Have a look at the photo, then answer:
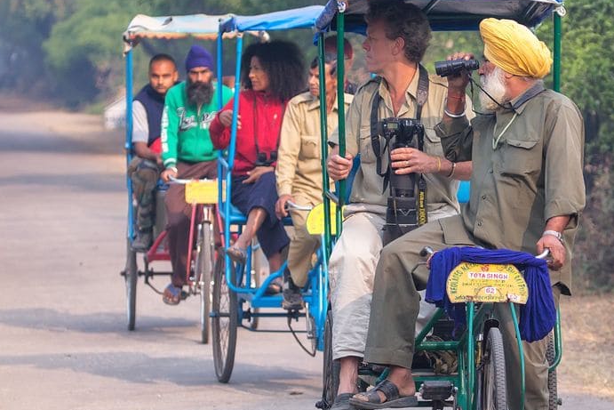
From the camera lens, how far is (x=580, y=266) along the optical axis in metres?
17.4

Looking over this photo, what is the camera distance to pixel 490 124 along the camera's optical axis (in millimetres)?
7186

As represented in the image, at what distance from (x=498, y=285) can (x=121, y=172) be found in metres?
29.9

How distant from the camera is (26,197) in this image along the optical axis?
2848 cm

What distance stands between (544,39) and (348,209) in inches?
407

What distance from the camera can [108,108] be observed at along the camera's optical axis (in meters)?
60.0

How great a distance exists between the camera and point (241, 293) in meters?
11.2

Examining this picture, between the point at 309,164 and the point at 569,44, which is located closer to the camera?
the point at 309,164

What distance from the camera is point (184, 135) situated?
539 inches

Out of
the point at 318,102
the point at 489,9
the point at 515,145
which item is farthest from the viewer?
the point at 318,102

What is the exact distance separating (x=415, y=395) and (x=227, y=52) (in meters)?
23.1

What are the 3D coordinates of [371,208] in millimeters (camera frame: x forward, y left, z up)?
(7988, -307, -17)

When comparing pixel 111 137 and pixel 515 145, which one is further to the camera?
pixel 111 137

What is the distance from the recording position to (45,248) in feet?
67.6

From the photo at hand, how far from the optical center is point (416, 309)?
7.12 metres

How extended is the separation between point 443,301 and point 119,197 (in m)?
22.4

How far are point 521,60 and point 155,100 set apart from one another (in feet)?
25.4

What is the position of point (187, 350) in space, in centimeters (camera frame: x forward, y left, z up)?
(1293, 90, -111)

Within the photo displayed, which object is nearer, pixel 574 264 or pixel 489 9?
pixel 489 9

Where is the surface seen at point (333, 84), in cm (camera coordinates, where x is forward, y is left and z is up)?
(1052, -17, 75)

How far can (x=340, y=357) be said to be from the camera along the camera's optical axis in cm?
743

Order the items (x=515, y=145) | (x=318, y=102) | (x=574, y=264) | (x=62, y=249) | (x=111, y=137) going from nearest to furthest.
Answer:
(x=515, y=145), (x=318, y=102), (x=574, y=264), (x=62, y=249), (x=111, y=137)

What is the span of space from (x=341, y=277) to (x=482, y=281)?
1.12 metres
